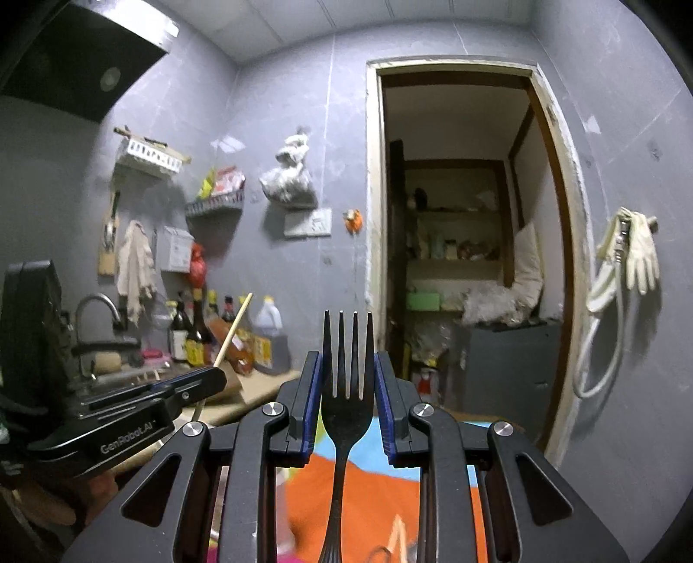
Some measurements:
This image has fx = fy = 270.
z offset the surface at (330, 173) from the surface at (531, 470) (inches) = 31.9
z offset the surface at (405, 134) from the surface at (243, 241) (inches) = 31.6
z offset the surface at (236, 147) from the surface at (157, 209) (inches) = 7.6
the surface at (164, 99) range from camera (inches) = 27.7
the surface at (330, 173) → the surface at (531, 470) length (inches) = 36.7
